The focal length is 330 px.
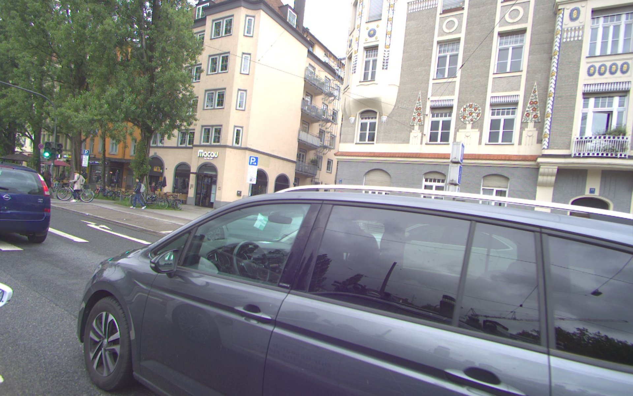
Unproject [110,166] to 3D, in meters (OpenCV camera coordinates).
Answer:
(-22.79, -4.28, 35.84)

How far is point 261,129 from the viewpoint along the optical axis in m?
28.3

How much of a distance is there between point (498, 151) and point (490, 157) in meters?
0.49

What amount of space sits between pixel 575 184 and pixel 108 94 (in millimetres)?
24339

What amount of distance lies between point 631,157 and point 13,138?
52.6 meters

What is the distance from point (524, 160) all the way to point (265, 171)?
19757 millimetres

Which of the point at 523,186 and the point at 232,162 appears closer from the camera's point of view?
the point at 523,186

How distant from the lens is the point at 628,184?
48.4ft

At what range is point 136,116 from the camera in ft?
63.3

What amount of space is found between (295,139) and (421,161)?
1613 cm

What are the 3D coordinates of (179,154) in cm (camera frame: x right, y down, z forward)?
(-1353, -492, 3176)

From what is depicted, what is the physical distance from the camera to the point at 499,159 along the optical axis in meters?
17.3

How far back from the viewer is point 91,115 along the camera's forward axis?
17.5 metres

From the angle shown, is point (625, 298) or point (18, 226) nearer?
point (625, 298)

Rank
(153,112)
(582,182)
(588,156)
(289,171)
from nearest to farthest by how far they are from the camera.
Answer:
(588,156) < (582,182) < (153,112) < (289,171)

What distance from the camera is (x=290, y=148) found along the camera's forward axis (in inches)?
1264

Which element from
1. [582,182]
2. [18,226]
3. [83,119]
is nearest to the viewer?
[18,226]

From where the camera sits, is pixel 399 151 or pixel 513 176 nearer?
pixel 513 176

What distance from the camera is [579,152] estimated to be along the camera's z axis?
49.1ft

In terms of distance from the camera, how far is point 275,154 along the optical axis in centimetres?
3021

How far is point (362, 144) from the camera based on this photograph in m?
21.6

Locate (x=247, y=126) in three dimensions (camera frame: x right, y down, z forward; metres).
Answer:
(-5.89, -6.44, 27.14)

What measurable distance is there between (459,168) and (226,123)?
2056 centimetres
